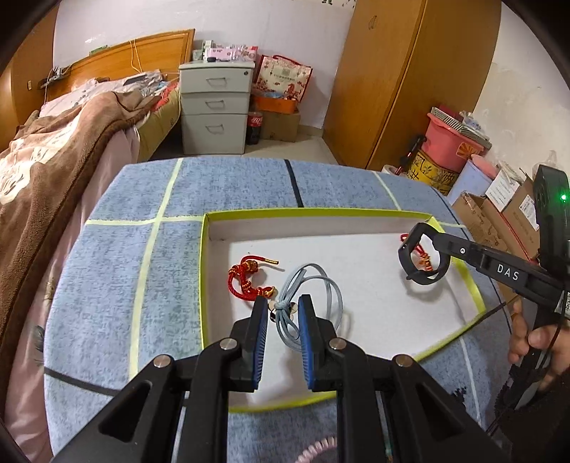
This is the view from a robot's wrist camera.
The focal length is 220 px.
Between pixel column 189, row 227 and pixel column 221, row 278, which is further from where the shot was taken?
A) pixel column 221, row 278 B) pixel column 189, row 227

B

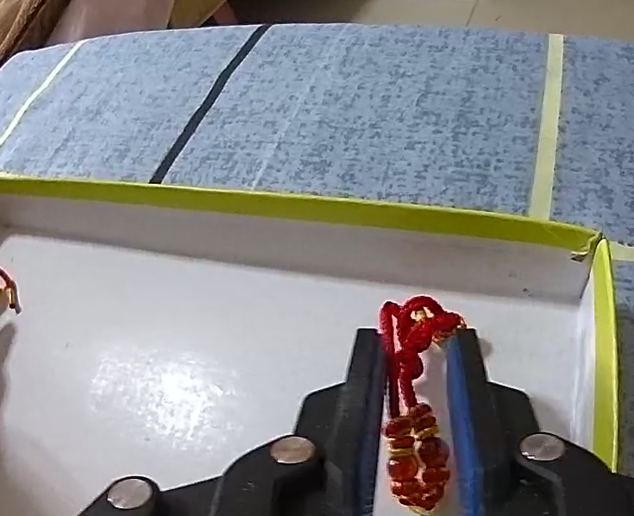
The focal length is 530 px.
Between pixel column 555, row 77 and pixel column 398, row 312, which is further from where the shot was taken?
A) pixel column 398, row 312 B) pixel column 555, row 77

B

